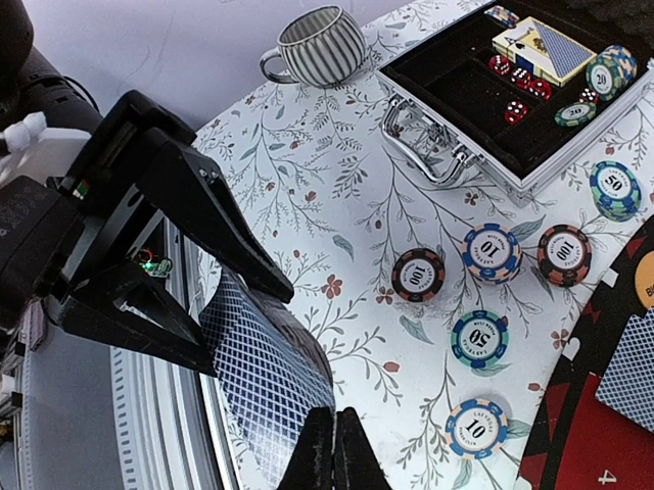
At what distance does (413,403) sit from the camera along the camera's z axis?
21.4 centimetres

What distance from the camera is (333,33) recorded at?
333 mm

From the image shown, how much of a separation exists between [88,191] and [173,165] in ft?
0.117

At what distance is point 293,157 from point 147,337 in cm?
28.0

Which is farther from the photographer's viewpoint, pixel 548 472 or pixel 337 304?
pixel 337 304

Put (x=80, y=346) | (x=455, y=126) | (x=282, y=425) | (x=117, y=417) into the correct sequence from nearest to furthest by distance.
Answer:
(x=282, y=425), (x=455, y=126), (x=117, y=417), (x=80, y=346)

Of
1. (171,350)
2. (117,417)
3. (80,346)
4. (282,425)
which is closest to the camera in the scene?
(282,425)

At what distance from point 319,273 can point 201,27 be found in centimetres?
41.7

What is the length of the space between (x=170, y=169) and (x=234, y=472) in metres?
0.258

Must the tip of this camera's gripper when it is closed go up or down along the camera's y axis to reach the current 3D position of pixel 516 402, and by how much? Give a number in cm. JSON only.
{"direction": "down", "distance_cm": 4.9}

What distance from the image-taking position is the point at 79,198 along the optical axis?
10.6 cm

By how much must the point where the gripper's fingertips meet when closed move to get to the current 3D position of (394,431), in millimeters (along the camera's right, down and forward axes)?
(44, 75, 117)

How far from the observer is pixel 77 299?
4.37 inches

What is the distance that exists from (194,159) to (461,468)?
230 mm

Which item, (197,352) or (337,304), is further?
(337,304)

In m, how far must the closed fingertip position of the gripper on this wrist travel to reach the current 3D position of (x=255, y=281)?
0.063

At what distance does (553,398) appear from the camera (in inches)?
6.82

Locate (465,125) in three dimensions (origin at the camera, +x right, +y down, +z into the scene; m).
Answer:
(0.106, -0.092, 0.246)

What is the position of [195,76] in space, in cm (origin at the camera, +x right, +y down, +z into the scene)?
(-21.2, -26.7, 48.6)

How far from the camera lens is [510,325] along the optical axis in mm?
208

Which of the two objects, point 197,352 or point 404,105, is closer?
point 197,352

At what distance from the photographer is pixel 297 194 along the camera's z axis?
1.124 feet

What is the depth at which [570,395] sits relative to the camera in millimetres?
168

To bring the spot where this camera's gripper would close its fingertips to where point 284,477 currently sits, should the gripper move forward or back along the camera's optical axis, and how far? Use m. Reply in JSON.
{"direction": "back", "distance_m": 0.033}

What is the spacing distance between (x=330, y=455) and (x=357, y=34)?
405 mm

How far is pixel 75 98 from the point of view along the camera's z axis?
121mm

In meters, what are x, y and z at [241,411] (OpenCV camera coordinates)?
(-0.032, 0.062, 0.115)
